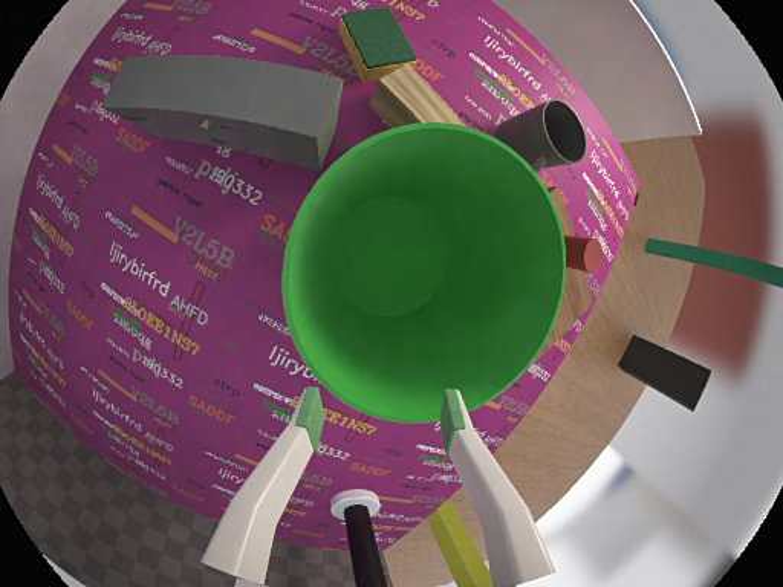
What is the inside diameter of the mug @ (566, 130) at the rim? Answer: 2.9 inches.
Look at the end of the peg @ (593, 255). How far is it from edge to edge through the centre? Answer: 1.9 inches.
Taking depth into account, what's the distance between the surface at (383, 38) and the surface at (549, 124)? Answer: 9.1 inches.
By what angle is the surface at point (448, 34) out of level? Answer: 0 degrees.
